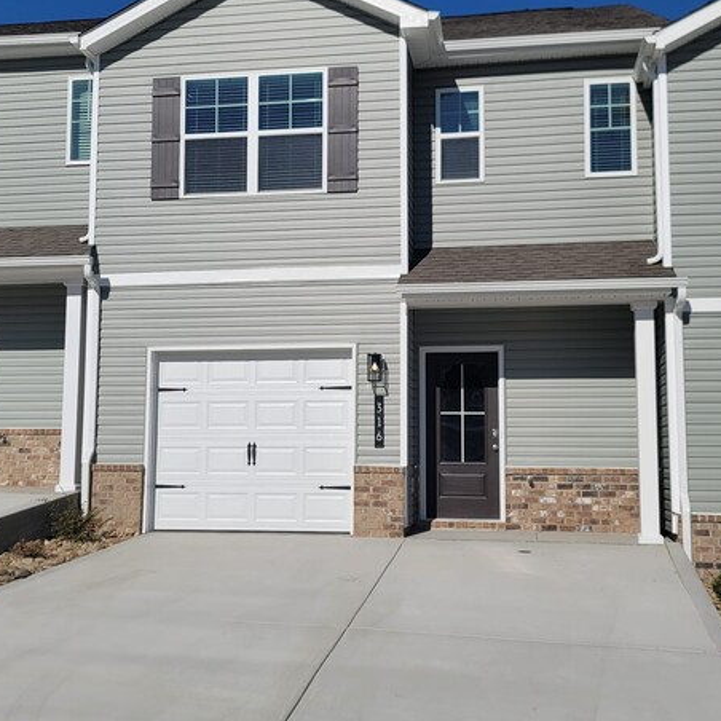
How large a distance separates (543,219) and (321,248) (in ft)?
9.44

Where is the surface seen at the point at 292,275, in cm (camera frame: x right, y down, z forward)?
(-80, -101, 970)

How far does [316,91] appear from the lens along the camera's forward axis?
9.82 meters

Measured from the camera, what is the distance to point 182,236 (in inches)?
393

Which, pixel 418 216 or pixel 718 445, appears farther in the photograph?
pixel 418 216

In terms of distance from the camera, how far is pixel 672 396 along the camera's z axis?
9069 millimetres

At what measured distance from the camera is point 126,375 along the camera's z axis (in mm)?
9977

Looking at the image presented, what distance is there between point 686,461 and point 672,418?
49 centimetres

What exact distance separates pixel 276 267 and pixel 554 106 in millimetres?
4112

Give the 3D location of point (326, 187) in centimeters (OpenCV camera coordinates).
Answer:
(-41, -206, 970)

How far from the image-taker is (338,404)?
959 centimetres

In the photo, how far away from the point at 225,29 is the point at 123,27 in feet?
4.15

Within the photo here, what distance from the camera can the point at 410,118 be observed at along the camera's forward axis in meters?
10.4

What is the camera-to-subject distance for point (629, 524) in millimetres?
9722

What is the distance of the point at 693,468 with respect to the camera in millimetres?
8959

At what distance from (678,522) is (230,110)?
7.09m

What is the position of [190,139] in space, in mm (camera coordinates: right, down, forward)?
(-2093, -2725, 10042)

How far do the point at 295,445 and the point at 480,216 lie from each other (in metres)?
3.75

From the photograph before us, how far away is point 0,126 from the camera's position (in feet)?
37.6
